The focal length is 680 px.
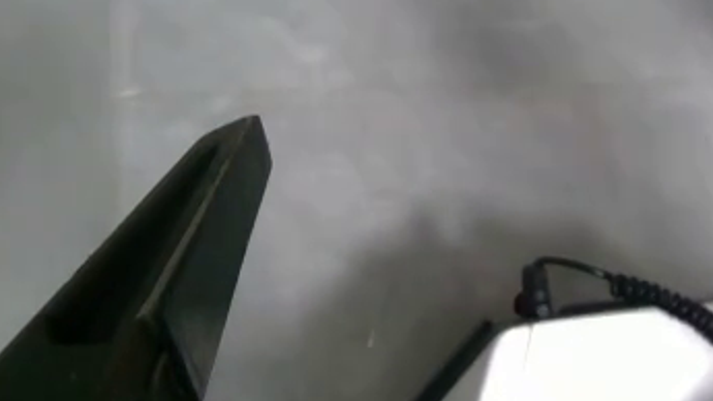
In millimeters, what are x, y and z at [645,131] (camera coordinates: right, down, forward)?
(376, -90, 829)

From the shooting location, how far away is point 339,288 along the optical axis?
0.803 m

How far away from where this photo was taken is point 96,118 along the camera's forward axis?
2.469 ft

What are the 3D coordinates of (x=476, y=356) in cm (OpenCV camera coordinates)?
(9.9, 12.9, 55.6)

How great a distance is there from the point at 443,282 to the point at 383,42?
0.305 metres

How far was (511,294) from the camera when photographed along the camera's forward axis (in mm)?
804

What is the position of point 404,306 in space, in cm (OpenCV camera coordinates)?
(5.7, 12.4, 80.2)

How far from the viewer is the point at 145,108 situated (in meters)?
0.818

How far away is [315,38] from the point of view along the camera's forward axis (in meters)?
0.835

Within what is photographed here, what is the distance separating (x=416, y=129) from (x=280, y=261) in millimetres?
225

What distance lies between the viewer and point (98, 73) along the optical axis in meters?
0.762

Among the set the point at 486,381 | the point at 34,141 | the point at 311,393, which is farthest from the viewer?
the point at 311,393

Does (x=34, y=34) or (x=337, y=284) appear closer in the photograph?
(x=34, y=34)

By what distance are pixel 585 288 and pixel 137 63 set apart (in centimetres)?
56.8

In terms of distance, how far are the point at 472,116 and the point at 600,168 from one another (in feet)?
0.584

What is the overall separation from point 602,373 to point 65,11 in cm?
59.7

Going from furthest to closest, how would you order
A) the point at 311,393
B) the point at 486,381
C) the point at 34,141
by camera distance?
the point at 311,393
the point at 34,141
the point at 486,381

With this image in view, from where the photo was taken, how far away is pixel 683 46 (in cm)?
84.5

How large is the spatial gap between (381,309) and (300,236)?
12.7cm

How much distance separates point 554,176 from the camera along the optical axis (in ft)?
2.692

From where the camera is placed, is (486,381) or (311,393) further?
(311,393)

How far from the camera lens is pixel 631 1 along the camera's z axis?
0.852 m

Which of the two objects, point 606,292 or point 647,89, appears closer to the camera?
point 606,292
